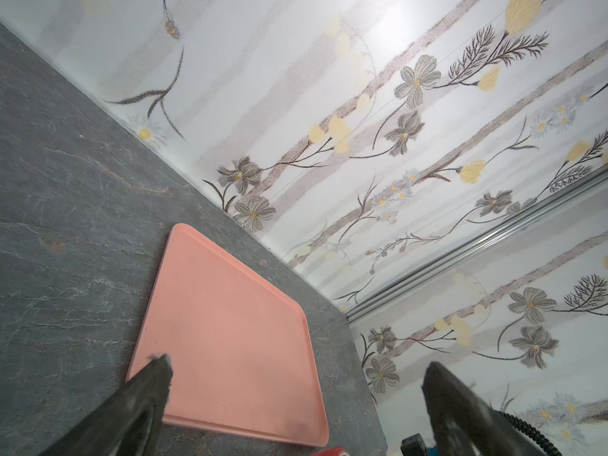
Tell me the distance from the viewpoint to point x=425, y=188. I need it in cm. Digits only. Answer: 74.8
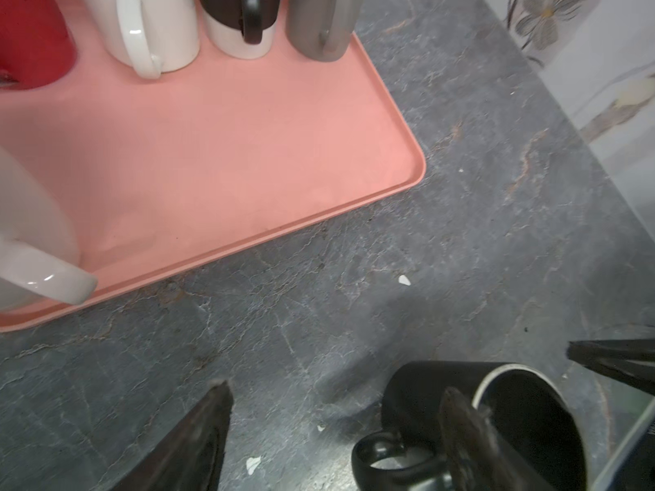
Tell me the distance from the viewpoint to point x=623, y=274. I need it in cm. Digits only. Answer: 35.0
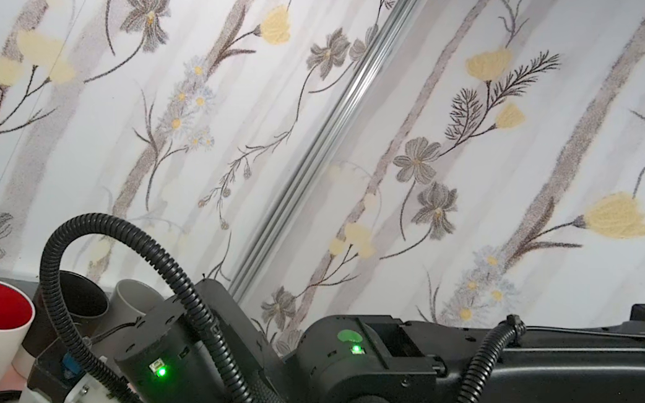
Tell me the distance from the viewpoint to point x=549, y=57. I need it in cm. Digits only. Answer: 84.9
